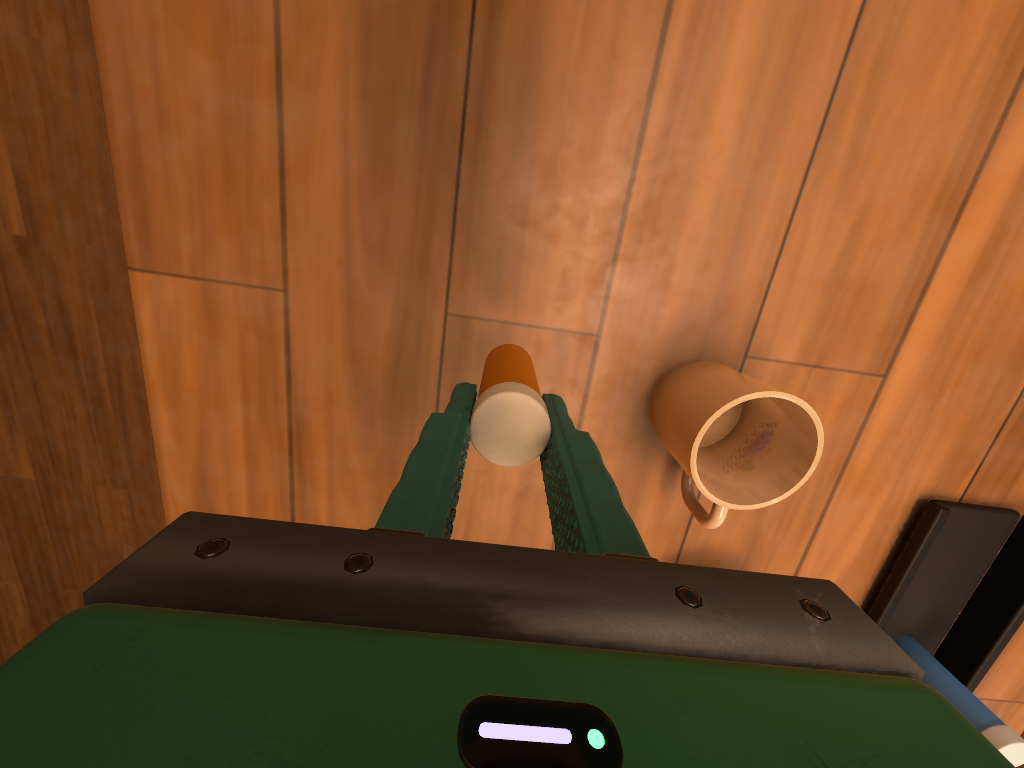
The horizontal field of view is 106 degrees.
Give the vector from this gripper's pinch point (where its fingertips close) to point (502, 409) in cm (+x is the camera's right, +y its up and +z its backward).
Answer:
(-0.1, 0.3, 5.0)

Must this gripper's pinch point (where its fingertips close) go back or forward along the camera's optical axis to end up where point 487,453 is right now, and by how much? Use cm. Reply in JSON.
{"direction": "back", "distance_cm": 4.4}

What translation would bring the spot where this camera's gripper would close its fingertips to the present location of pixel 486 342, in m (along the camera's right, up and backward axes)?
(-0.019, 0.049, -0.122)

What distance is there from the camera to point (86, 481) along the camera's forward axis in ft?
4.076

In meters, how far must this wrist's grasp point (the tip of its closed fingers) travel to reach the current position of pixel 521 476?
0.179

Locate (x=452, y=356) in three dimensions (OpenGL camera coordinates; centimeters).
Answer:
(-5.1, 2.4, -33.3)

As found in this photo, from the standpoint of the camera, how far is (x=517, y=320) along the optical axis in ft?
1.066

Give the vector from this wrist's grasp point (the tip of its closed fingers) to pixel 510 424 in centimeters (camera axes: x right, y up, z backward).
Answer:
(0.2, -0.3, 4.8)

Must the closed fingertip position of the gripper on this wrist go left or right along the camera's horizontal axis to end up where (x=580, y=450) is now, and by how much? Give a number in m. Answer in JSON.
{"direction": "right", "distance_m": 0.028}

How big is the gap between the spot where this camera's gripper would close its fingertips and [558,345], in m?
0.139

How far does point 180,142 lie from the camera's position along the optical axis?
0.926ft

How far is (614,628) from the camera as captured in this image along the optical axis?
0.061 metres

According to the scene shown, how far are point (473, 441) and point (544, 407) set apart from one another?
0.107ft

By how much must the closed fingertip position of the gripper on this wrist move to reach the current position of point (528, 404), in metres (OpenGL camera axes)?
(0.009, 0.005, 0.051)

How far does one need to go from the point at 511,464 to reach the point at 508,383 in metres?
0.034

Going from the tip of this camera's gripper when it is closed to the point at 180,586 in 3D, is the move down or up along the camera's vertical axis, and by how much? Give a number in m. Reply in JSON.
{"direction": "down", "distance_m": 0.016}

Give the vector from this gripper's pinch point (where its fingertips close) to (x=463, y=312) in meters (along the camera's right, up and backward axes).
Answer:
(-0.037, 0.073, -0.114)

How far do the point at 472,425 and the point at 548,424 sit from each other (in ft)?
0.102

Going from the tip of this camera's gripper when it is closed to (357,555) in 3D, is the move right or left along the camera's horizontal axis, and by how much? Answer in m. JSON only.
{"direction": "left", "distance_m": 0.024}

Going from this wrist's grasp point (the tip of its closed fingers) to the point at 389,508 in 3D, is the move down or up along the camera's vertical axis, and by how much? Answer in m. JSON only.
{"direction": "down", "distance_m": 0.018}
